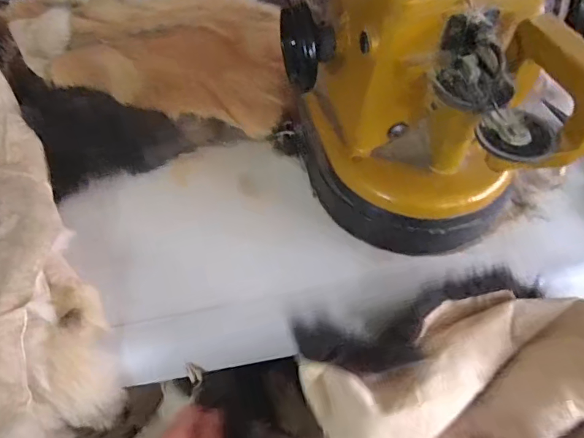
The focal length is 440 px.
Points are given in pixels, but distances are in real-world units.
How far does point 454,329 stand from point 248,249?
0.716ft

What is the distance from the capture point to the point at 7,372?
37.2 cm

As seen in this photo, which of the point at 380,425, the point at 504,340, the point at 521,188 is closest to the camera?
the point at 380,425

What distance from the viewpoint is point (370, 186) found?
0.448 metres

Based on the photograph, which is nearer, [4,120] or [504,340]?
[504,340]

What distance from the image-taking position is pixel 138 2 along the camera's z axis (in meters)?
0.576

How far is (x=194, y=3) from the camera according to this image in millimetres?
579

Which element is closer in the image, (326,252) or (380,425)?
(380,425)

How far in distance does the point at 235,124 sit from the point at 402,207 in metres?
0.226

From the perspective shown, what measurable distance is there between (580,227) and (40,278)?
0.556 metres

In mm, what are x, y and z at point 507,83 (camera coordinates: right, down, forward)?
(168, -109, 371)

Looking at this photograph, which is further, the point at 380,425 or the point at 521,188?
the point at 521,188

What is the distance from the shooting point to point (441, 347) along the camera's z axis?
0.378m

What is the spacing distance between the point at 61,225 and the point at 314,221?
0.935 ft

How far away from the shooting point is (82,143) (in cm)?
51.6

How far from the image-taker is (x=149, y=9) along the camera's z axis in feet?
1.865

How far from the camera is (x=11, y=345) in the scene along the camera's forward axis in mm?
378

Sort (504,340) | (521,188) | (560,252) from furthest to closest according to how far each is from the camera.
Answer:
(521,188)
(560,252)
(504,340)

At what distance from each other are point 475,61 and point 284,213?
239 mm

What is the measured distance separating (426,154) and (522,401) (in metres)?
0.222

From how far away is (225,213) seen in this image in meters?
0.500

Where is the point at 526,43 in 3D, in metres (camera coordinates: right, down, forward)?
(0.176, -0.135, 0.356)

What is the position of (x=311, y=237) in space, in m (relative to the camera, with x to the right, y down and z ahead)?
(0.019, 0.020, 0.499)
